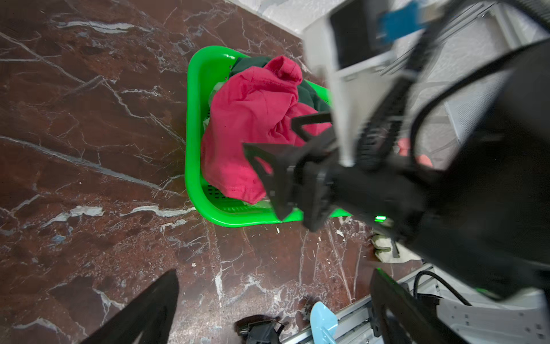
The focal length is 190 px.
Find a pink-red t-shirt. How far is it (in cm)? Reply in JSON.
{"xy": [252, 119], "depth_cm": 26.7}
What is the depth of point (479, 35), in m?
0.627
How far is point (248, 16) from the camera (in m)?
0.502
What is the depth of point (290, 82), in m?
0.295
